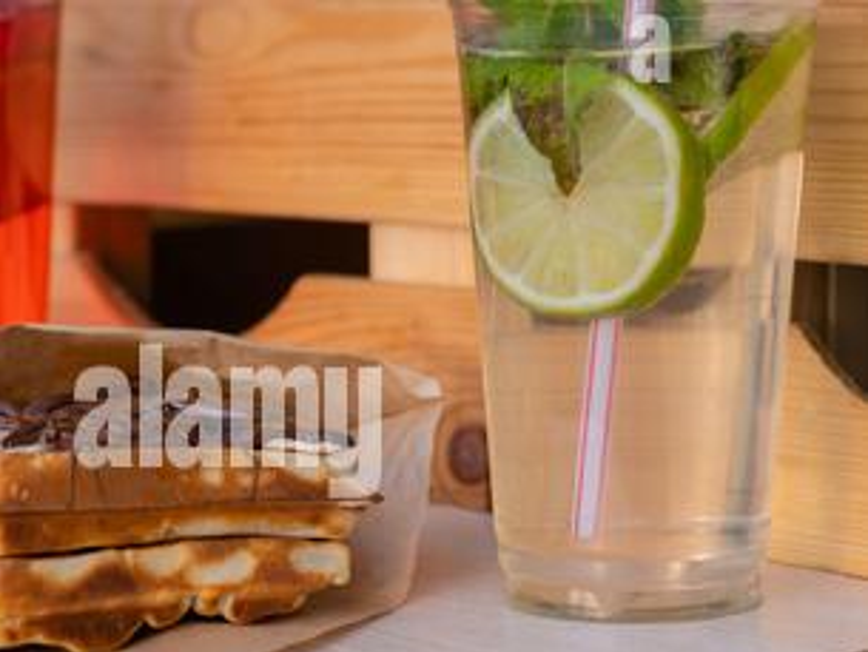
Planning a pinch grasp on the lime slice seen at (596,214): how wide is it?
Answer: around 2.2in
Quick check: how far is the lime slice seen at (596,214) from the brown paper wrapper seen at (29,363)?
Answer: around 6.3in
